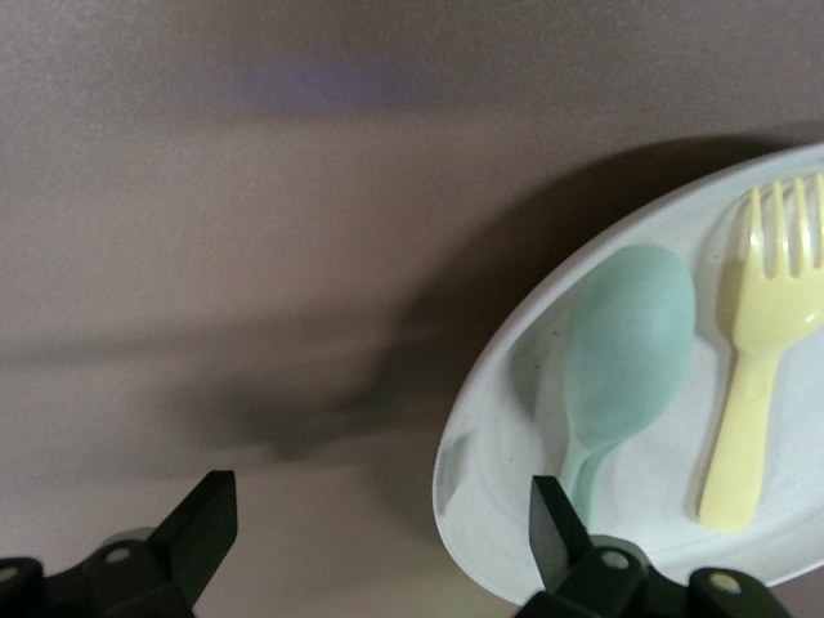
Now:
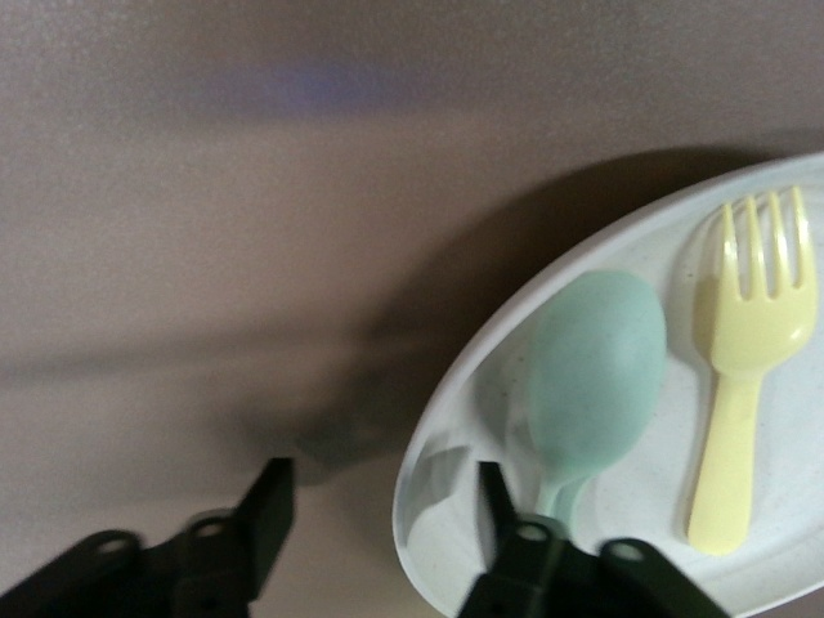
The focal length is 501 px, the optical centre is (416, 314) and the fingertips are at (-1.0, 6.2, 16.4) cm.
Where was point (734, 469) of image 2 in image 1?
[747, 447]
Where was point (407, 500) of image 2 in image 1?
[446, 472]
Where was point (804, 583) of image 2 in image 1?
[807, 561]
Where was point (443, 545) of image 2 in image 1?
[471, 511]
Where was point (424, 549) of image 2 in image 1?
[457, 516]
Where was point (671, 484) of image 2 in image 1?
[686, 461]
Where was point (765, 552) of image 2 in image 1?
[772, 531]
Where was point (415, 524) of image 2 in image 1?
[452, 496]
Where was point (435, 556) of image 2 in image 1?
[465, 522]
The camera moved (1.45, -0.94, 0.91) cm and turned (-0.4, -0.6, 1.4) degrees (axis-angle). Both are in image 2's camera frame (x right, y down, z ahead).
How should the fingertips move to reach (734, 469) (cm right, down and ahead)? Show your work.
In image 1: (747, 447)
Lens distortion: small
With the camera's turn undone = (747, 447) rotated by (0.4, 0.6, -1.4) degrees = (757, 436)
Disparity in y = 436 − 469 = -33 px
Pixels from centre = 436 − 314 = 122 px
Depth = (focal length × move down − pixels from centre × move ahead) / disparity = (501 × (-0.94) − 122 × 0.91) / (-33) = (-470.94 − 111.02) / (-33) = -581.96 / (-33) = 17.6 cm
Right of the camera = (x − centre x) × depth / focal length = (734 − 416) × 17.6 / 501 = 11.2 cm
Down from the camera = (y − centre y) × depth / focal length = (469 − 314) × 17.6 / 501 = 5.4 cm
Offset = (right, down, depth) − fingertips = (11.2, 5.4, 17.6) − (-1.0, 6.2, 16.4) = (12.2, -0.8, 1.2) cm
Between the fingers? no
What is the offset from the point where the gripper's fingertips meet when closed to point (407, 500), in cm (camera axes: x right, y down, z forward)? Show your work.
In image 1: (446, 472)
Lens distortion: small
With the camera's turn undone = (446, 472) rotated by (0.4, 0.6, -1.4) degrees = (455, 467)
Disparity in x = 455 − 407 = 48 px
Pixels from centre = 455 − 416 = 39 px
Depth = (focal length × move right − pixels from centre × move ahead) / disparity = (501 × 1.45 − 39 × 0.91) / 48 = (726.45 − 35.49) / 48 = 690.96 / 48 = 14.4 cm
Right of the camera = (x − centre x) × depth / focal length = (407 − 416) × 14.4 / 501 = -0.3 cm
Down from the camera = (y − centre y) × depth / focal length = (500 − 314) × 14.4 / 501 = 5.3 cm
Offset = (right, down, depth) − fingertips = (-0.3, 5.3, 14.4) − (-1.0, 6.2, 16.4) = (0.7, -0.9, -2.0) cm
Between the fingers? maybe
